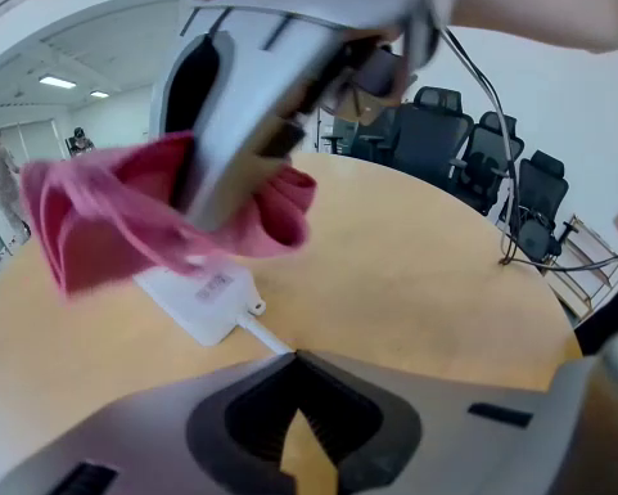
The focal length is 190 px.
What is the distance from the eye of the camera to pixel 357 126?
216.5 centimetres

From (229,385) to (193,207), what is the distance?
0.285 feet

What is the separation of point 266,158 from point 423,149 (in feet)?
6.645

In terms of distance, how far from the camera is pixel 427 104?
140.9 cm

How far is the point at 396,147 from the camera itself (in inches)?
71.32

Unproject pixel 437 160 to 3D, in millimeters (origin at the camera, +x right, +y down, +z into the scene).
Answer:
(1132, -774, 1487)

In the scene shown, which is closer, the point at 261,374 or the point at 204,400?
the point at 204,400

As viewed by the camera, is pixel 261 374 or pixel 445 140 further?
pixel 445 140

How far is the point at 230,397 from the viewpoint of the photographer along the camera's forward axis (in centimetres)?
4.5

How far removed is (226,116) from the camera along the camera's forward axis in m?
0.071

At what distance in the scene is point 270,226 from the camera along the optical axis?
0.123m

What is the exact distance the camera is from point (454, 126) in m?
1.284

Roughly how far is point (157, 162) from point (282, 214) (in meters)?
0.077

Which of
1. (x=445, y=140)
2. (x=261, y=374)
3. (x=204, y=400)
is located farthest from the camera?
(x=445, y=140)

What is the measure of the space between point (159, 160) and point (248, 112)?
5.3cm

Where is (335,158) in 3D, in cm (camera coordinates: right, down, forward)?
(8.6, -27.8, 58.2)

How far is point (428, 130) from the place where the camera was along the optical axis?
4.881ft

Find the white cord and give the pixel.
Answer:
(262, 333)
